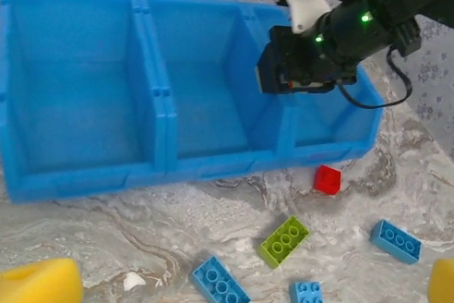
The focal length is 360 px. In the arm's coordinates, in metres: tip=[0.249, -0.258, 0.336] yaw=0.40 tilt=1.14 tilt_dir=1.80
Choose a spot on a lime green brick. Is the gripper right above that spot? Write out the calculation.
Lime green brick: pixel (288, 236)
Going straight down, the gripper lands: below the image
Gap right in the image ≈ 0.148 m
Gap up in the image ≈ 0.155 m
Image right, in the arm's axes = (cos(yaw), sin(yaw)) = (cos(0.40), sin(0.40)) = (0.921, 0.389)
Image up, in the arm's axes = (-sin(yaw), cos(yaw)) = (-0.389, 0.921)
Move = gap right × image right + gap up × image up = 0.148 × (0.921, 0.389) + 0.155 × (-0.389, 0.921) = (0.076, 0.200) m
Goal = tip + move = (0.249, -0.258) + (0.076, 0.200) = (0.325, -0.058) m
Length of the move = √(0.076² + 0.200²) = 0.214 m
Lined up (within 0.02 m)? 0.214 ≥ 0.02, so no
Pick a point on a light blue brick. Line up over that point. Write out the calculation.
Light blue brick: pixel (212, 280)
Going straight down, the gripper lands: below the image
Gap right in the image ≈ 0.057 m
Gap up in the image ≈ 0.093 m
Image right, in the arm's axes = (cos(yaw), sin(yaw)) = (cos(0.40), sin(0.40)) = (0.921, 0.389)
Image up, in the arm's axes = (-sin(yaw), cos(yaw)) = (-0.389, 0.921)
Move = gap right × image right + gap up × image up = 0.057 × (0.921, 0.389) + 0.093 × (-0.389, 0.921) = (0.016, 0.108) m
Goal = tip + move = (0.249, -0.258) + (0.016, 0.108) = (0.265, -0.150) m
Length of the move = √(0.016² + 0.108²) = 0.109 m
Lined up to begin with (within 0.02 m)? 0.109 ≥ 0.02, so no
